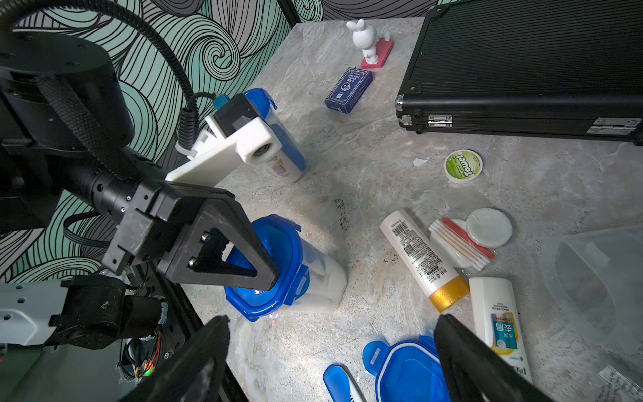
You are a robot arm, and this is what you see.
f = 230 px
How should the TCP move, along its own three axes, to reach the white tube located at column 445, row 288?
In gripper coordinates, the offset from the fingertips to the white tube located at column 445, row 288 is 13.2 centimeters to the right, 11.1 centimeters down and 12.5 centimeters forward.
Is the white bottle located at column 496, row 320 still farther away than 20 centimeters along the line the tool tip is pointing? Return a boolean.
false
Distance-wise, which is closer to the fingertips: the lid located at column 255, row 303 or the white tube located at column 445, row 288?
Between the white tube located at column 445, row 288 and the lid located at column 255, row 303, the end-of-arm tool is nearest to the lid.
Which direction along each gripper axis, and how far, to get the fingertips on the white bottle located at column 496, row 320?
In the gripper frame, the offset from the fingertips to the white bottle located at column 496, row 320 is 17.5 centimeters to the right, 12.3 centimeters down and 9.6 centimeters forward.
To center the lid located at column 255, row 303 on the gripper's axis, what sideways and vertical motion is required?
The alignment correction needed for the lid located at column 255, row 303 in the gripper frame is 6.4 centimeters to the left and 7.8 centimeters down.
